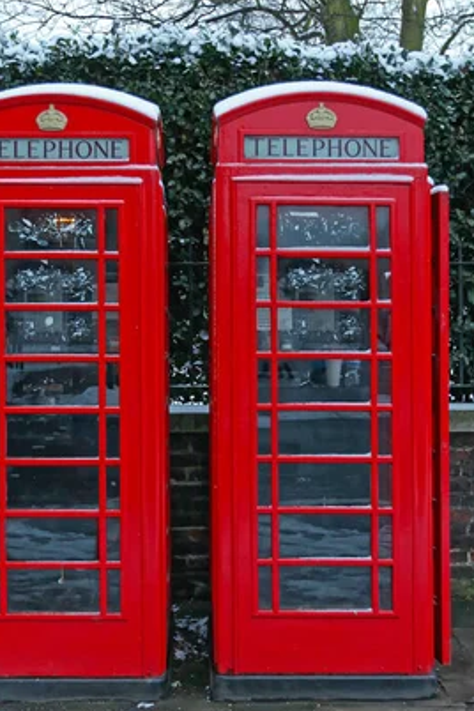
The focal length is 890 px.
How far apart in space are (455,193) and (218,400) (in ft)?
8.55

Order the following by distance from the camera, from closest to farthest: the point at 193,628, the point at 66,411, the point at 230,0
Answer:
the point at 66,411, the point at 193,628, the point at 230,0

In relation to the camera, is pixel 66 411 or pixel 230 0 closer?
pixel 66 411

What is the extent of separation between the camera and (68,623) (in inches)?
157

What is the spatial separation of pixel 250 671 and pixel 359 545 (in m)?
0.78

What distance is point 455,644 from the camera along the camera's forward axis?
484 cm

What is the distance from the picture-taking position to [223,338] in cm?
405

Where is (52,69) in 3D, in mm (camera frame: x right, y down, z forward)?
(-1155, -1778, 5603)

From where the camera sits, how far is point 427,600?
161 inches

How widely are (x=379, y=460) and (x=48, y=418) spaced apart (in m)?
1.54

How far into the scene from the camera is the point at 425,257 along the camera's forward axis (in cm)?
409

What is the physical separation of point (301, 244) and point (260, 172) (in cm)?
37

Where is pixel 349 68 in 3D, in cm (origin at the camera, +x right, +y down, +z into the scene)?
(71, -182, 578)

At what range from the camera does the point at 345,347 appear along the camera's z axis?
13.5 feet

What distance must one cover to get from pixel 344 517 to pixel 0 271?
1938 mm

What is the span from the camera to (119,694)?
396 centimetres

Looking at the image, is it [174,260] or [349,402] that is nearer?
[349,402]

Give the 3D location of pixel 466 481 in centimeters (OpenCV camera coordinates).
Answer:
(145, 80, 562)

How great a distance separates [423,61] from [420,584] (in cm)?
344

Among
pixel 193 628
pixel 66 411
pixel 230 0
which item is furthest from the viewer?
pixel 230 0

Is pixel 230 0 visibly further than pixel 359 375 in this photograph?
Yes

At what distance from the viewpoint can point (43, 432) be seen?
13.2ft

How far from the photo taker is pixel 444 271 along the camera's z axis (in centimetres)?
413
